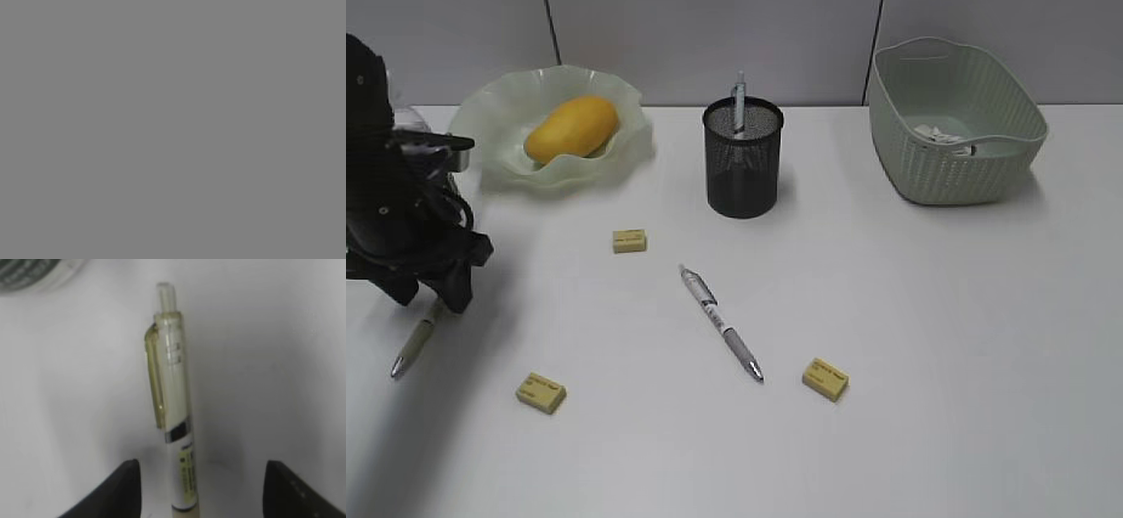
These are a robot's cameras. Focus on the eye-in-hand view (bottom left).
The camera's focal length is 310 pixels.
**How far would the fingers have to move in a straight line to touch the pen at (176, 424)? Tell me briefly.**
1.0 in from the fingertips.

